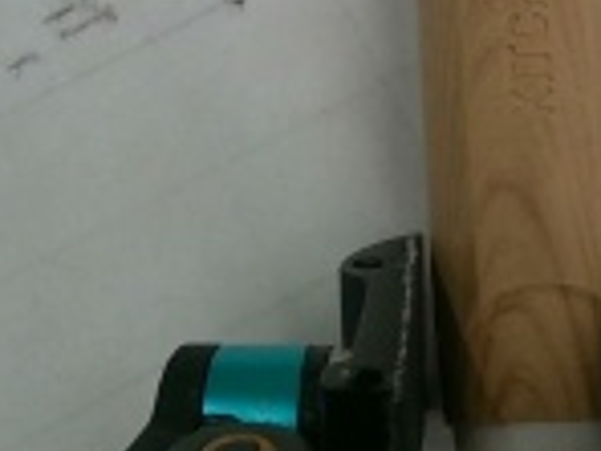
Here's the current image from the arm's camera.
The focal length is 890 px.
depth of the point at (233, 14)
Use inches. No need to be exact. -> 5
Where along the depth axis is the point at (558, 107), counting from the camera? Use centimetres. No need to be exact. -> 8
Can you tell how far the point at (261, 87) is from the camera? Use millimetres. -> 116
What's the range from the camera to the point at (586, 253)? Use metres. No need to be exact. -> 0.08
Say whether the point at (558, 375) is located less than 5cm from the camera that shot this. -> no
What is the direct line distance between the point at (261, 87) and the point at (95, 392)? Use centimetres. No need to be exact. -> 4
